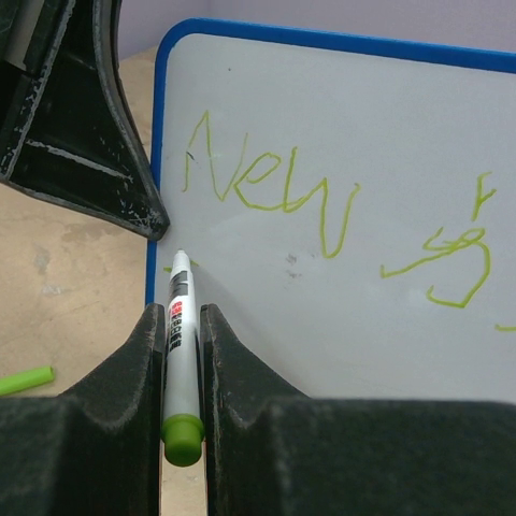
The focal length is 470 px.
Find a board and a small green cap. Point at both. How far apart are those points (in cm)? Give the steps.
Board: pixel (397, 176), depth ≈ 17.5 cm
Small green cap: pixel (182, 427), depth ≈ 10.0 cm
Gap across the image ≈ 10.5 cm
Depth gap = 17.5 - 10.0 = 7.5 cm
Distance = √(gap across the image² + depth gap²) = √(10.5² + 7.5²) = 12.9 cm
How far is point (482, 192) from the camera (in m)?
0.163
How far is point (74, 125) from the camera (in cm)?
20.2
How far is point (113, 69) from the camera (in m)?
0.196
